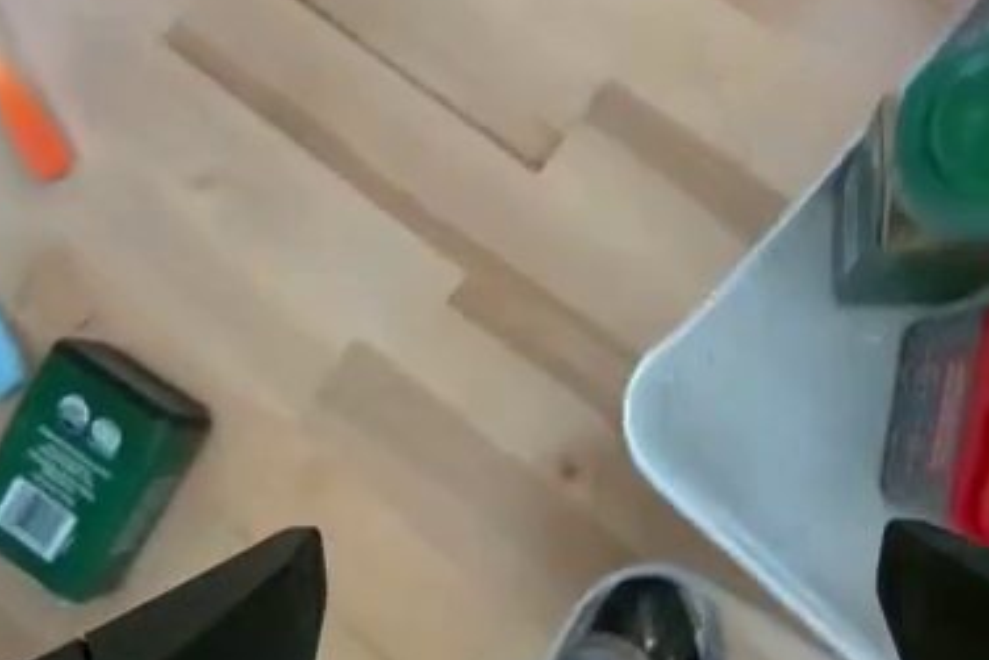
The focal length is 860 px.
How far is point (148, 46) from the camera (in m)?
0.333
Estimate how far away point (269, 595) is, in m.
0.088
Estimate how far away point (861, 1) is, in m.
0.293
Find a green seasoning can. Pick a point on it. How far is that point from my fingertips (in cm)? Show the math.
Where the fingertips would meet: pixel (626, 573), depth ≈ 10.9 cm
Green seasoning can: pixel (93, 456), depth ≈ 30.6 cm
Forward = object depth - fingertip depth = 30.6 - 10.9 = 19.7 cm
Right of the fingertips ≈ -17.2 cm
Down from the fingertips ≈ -0.8 cm
Straight-line distance = √(forward² + right² + down²) = √(19.7² + (-17.2)² + (-0.8)²) = 26.2 cm
